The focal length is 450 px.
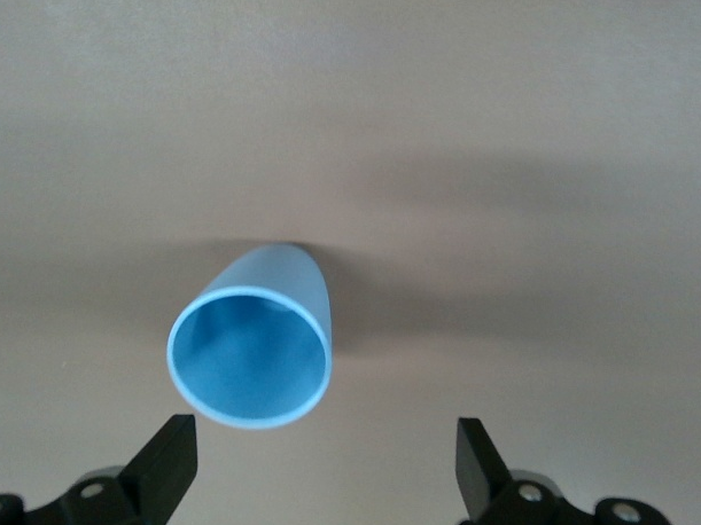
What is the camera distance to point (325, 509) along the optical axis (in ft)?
1.269

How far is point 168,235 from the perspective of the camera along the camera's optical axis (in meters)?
0.300

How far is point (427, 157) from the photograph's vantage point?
280mm

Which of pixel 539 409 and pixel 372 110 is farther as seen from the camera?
pixel 539 409

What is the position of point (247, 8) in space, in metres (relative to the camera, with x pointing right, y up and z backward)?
(-0.058, 0.144, -0.252)

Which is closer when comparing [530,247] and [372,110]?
[372,110]

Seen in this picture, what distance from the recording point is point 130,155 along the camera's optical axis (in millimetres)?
281

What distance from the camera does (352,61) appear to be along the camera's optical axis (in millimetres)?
261

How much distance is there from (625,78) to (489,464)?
255mm

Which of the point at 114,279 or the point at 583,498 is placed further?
the point at 583,498

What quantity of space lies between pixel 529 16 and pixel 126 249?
29.2 centimetres

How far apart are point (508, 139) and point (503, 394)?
0.194m

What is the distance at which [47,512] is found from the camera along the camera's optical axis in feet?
0.343

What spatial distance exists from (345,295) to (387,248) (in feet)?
0.147

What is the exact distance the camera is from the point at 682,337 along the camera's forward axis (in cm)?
32.3

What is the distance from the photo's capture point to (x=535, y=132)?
0.898 ft

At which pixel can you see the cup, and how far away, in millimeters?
[252, 350], 283 millimeters

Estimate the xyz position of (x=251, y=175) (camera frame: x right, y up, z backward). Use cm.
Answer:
(-6.3, 5.5, -28.5)
